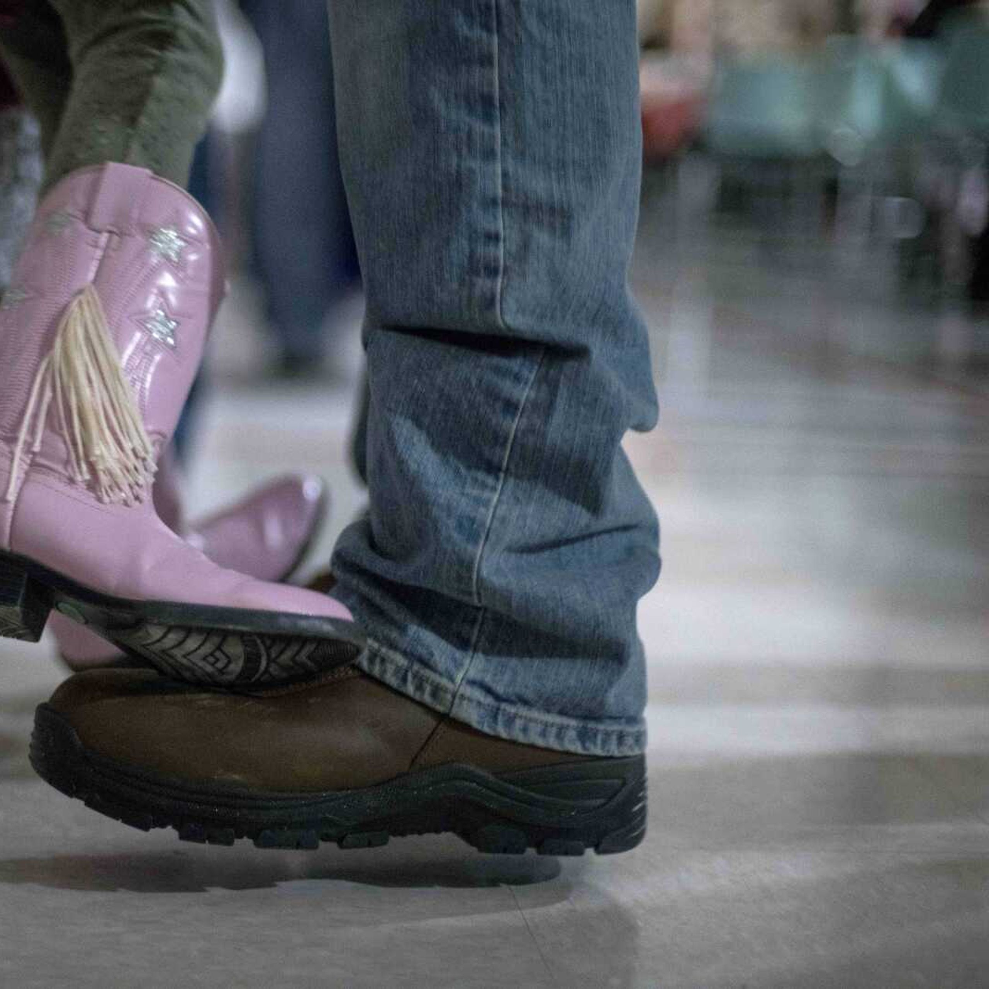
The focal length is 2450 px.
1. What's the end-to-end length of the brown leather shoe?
Approx. 280 mm.
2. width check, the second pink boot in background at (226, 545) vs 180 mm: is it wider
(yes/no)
No.
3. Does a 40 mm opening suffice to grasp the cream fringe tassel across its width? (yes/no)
No.
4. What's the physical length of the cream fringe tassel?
Approx. 93 mm.
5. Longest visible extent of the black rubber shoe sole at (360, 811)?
Approx. 279 mm.
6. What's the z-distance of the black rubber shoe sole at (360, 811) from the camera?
Approx. 1114 mm.
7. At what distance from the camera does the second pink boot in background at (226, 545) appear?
Approx. 1470 mm.
